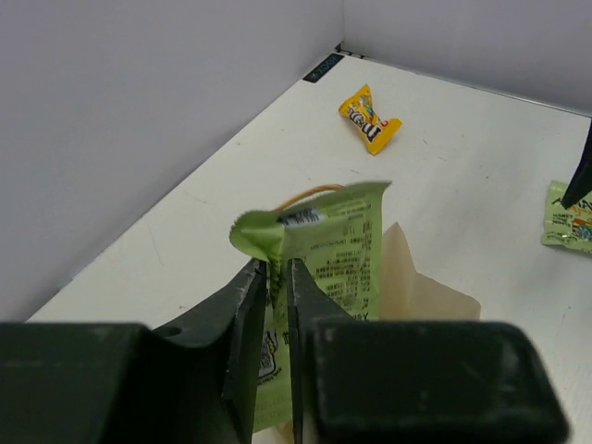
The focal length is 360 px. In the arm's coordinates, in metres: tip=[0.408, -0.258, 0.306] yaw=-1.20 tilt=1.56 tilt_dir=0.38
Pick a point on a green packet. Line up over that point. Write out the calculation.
Green packet: at (331, 230)
Going straight down, the gripper lands at: (275, 266)
Offset right in the picture ~ 0.023 m
Offset up in the picture ~ 0.013 m
Picture right, in the arm's axes = (cos(yaw), sin(yaw)) = (cos(-1.20), sin(-1.20)) = (0.362, -0.932)
Picture up, in the arm's axes = (-sin(yaw), cos(yaw)) = (0.932, 0.362)
Move = offset right * picture right + offset up * picture up = 0.023 * (0.362, -0.932) + 0.013 * (0.932, 0.362) = (0.020, -0.017) m
Target = tip + move = (0.408, -0.258) + (0.020, -0.017) = (0.428, -0.275) m
Distance to move = sqrt(0.020**2 + (-0.017)**2) = 0.026 m
Lined up before the move (within 0.02 m)? 0.026 >= 0.02, so no
